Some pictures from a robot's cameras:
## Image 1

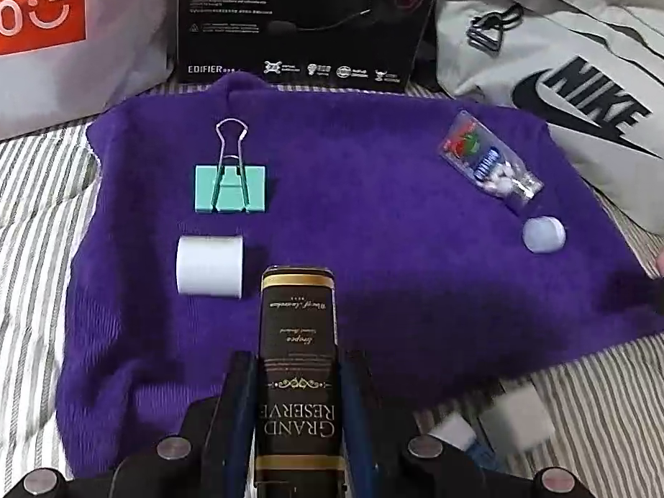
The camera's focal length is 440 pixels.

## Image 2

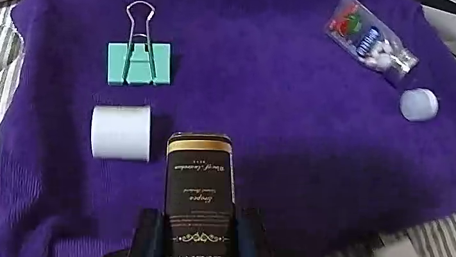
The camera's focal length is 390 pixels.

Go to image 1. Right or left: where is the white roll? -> left
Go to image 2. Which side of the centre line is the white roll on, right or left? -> left
